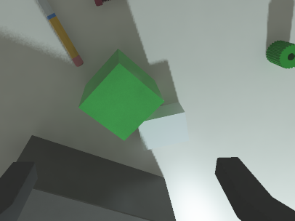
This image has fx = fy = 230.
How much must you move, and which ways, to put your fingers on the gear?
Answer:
14.9 centimetres to the right, 2.3 centimetres up, 12.2 centimetres forward.
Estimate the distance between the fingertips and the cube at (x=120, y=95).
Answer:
~8.7 centimetres.
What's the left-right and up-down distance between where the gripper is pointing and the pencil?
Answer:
6.4 centimetres to the left, 5.5 centimetres up.
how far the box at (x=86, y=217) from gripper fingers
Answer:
~14.2 centimetres.
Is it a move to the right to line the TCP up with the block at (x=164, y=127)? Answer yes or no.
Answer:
Yes.
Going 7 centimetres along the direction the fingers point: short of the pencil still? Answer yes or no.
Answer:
Yes.
